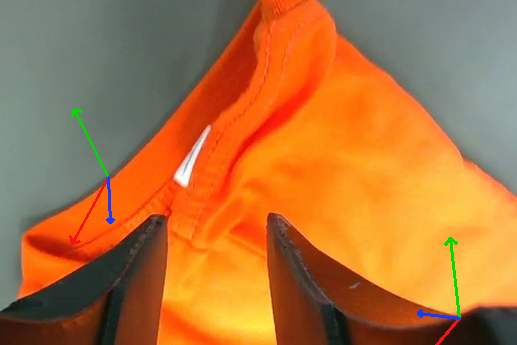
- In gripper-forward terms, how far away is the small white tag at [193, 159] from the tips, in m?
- 0.04 meters
